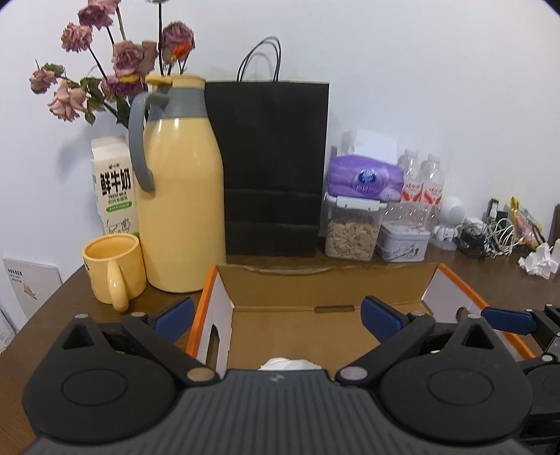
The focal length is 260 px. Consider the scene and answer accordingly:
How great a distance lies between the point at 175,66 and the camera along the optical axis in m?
0.341

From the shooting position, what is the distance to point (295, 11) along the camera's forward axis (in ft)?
1.375

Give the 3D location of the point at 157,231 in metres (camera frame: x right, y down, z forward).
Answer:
(-0.165, -0.004, 0.331)

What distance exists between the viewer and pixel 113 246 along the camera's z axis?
0.364m

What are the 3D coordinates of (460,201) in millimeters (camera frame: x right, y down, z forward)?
(453, -81, 535)

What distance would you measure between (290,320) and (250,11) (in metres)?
0.612

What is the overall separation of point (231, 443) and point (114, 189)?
46.4 cm

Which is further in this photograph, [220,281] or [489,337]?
[220,281]

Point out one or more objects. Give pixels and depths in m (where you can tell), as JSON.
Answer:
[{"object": "orange-edged box wall", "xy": [204, 315], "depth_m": 0.232}, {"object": "worktop", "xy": [52, 315]}, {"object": "yellow mug", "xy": [113, 271], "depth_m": 0.284}, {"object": "tall yellow thermos", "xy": [178, 207], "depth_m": 0.324}, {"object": "black paper bag", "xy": [271, 168], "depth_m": 0.452}]

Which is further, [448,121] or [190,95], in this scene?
[448,121]

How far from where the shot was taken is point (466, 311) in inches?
10.36

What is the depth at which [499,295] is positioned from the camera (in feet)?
1.200

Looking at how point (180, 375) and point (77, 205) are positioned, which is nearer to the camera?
point (180, 375)

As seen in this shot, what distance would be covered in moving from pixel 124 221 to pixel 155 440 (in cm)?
46.7

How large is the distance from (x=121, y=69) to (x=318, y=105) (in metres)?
0.327

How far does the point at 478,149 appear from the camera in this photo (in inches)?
21.11

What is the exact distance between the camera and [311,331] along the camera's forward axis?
311 mm

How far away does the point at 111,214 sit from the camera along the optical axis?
398mm
